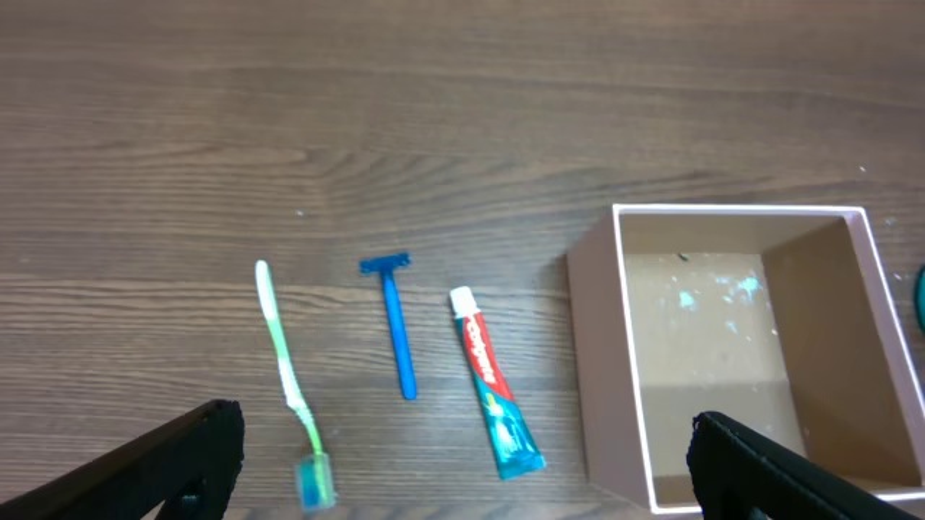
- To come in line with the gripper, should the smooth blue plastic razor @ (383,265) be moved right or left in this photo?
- right
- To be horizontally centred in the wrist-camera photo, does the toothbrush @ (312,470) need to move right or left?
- right
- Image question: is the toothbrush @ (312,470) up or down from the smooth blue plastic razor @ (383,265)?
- down
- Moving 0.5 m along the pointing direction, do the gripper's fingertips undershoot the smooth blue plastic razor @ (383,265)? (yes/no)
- no
